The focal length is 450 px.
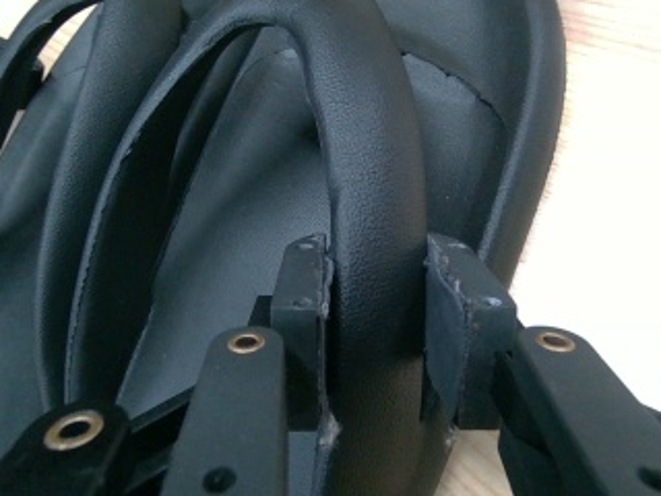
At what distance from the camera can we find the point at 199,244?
6.99 inches

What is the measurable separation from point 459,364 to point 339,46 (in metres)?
0.07

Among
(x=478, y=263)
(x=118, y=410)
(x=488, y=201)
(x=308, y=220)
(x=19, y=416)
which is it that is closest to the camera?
(x=118, y=410)

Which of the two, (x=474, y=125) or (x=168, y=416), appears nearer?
(x=168, y=416)

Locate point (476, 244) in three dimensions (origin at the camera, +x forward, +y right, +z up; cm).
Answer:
(11.3, 3.7, 0.1)

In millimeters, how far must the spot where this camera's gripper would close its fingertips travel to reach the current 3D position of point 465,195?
41

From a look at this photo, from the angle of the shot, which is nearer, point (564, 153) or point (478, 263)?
point (478, 263)

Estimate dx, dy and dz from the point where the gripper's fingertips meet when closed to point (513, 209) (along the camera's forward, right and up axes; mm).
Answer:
(1, 36, 18)

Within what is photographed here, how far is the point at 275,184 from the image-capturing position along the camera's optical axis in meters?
0.17

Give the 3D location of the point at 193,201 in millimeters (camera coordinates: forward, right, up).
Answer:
(184, -56, 19)

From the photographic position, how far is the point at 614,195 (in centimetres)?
12.5

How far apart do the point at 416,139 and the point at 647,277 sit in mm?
74

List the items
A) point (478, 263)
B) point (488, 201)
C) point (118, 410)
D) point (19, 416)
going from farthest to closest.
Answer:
1. point (19, 416)
2. point (488, 201)
3. point (478, 263)
4. point (118, 410)

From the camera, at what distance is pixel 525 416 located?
64mm

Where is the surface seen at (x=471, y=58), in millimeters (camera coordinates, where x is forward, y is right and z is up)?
(146, 47, 62)

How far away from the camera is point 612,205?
124 mm

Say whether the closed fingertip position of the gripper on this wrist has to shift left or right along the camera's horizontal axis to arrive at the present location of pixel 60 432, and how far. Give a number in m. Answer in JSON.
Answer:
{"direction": "left", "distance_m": 0.046}

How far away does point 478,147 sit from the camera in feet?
0.44

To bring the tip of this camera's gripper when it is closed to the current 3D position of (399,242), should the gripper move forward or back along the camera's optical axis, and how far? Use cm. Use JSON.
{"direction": "back", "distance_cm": 2.0}

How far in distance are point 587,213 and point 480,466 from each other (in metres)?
0.08

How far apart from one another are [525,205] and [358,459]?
7.6cm

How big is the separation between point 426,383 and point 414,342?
1.0 cm

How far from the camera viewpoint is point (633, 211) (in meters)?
0.12

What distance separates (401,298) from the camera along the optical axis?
0.301 feet

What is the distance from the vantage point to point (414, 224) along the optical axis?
9.4 centimetres

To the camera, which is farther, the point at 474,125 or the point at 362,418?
the point at 474,125
